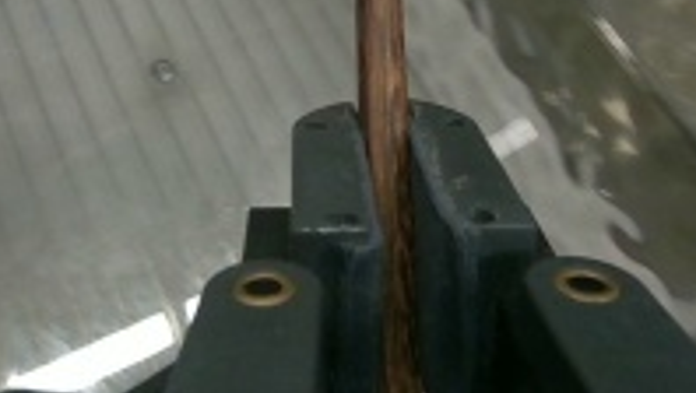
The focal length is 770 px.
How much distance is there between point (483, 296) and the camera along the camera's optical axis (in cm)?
7.8

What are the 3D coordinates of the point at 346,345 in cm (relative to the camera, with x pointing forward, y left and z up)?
(7.9, 0.0, -1.5)

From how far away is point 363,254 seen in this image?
78 mm

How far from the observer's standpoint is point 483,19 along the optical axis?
0.23 meters

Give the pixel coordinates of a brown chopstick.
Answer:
(381, 8)

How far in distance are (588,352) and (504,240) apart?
17 mm

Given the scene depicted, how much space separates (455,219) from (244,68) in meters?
0.16

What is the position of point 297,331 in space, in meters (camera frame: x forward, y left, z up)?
(0.066, 0.004, -0.011)

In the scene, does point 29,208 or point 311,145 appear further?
point 29,208

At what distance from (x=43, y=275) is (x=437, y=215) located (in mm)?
141

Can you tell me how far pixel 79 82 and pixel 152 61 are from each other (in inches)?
0.87

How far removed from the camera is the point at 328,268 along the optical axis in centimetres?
7.9

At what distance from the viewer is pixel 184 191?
20.9 cm

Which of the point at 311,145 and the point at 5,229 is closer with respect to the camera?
the point at 311,145

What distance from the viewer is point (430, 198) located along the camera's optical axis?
0.09 metres

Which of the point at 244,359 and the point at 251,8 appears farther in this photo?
the point at 251,8

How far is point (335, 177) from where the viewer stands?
3.53 inches

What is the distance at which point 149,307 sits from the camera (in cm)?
19.6
